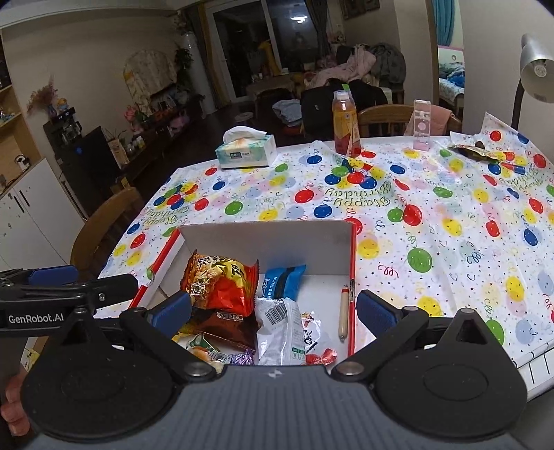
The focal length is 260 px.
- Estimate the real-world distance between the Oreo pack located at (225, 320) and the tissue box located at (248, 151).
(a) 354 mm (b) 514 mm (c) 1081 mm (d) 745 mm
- (b)
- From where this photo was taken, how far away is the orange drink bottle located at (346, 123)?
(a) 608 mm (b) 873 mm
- (a)
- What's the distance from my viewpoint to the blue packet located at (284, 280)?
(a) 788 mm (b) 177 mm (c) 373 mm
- (c)
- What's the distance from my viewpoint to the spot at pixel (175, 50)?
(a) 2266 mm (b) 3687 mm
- (b)
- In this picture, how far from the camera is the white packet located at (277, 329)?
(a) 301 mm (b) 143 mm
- (a)
